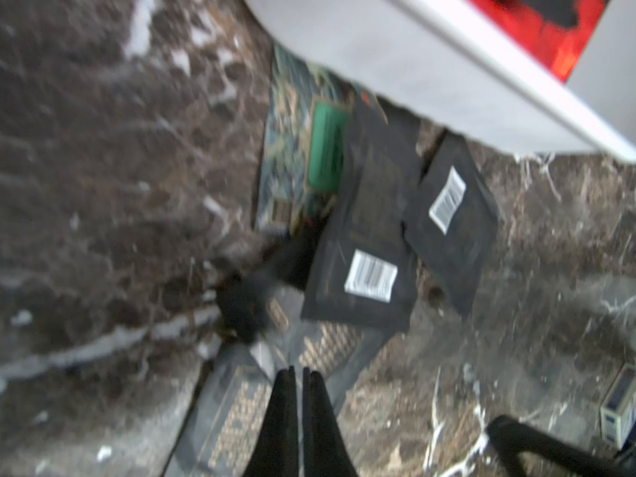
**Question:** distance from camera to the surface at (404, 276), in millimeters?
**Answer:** 142 mm

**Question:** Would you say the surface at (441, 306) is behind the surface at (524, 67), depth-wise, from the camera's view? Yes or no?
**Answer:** yes

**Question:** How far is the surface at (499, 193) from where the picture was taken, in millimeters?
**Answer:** 202 mm

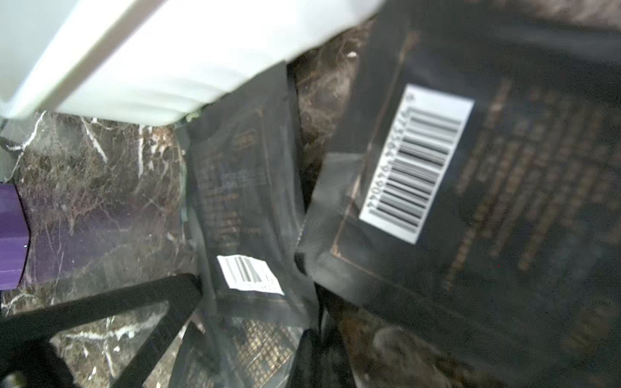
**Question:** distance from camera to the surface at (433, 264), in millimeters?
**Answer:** 67 mm

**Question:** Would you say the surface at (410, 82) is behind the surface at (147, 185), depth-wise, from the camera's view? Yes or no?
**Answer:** no

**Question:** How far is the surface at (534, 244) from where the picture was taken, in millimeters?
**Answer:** 60 mm

